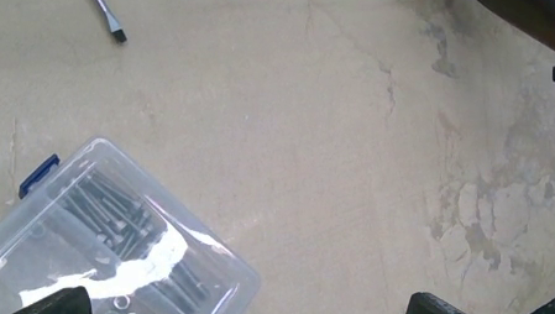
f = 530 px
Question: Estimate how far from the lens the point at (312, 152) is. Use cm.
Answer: 42.7 cm

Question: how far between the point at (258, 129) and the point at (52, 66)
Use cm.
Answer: 15.0 cm

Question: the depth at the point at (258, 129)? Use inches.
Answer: 16.2 in

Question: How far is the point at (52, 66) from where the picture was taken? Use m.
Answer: 0.353 m

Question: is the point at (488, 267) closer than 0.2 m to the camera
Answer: no

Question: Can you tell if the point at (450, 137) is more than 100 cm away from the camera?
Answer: no

